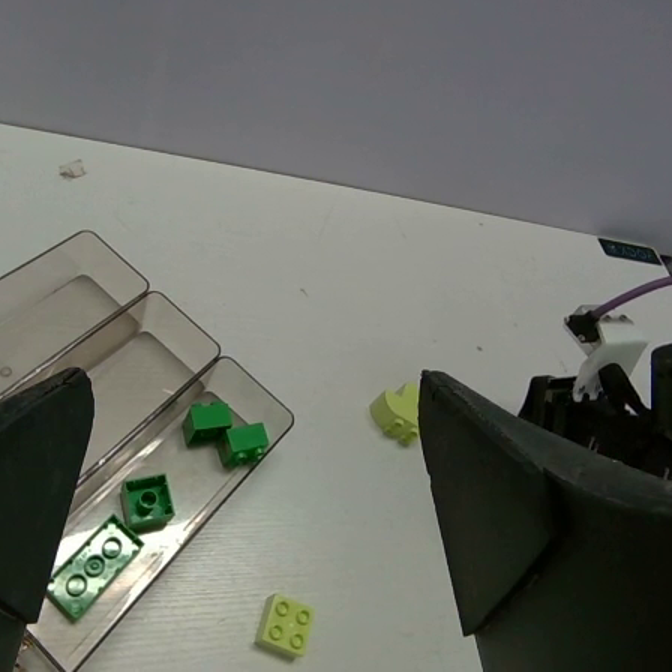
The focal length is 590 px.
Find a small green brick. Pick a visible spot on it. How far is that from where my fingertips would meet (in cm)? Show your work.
Where the fingertips would meet: pixel (252, 384), depth: about 14.9 cm
Small green brick: pixel (287, 618), depth: about 41.1 cm
Forward = object depth - fingertip depth = 41.1 - 14.9 = 26.2 cm
Right of the fingertips: about 1.5 cm
Down from the fingertips: about 19.5 cm
Total distance = sqrt(forward^2 + right^2 + down^2) = sqrt(26.2^2 + 1.5^2 + 19.5^2) = 32.7 cm
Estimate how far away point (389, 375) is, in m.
0.583
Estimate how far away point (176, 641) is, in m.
0.398
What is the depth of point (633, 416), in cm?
43.1
